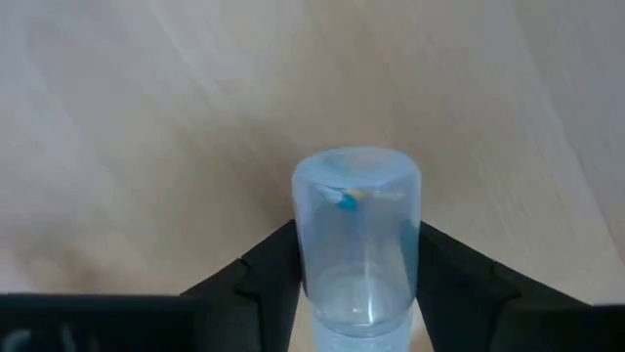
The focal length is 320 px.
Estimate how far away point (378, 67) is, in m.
0.10
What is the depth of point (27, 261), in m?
0.12
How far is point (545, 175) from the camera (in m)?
0.11
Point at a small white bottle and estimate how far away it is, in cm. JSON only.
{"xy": [356, 184], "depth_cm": 8.2}
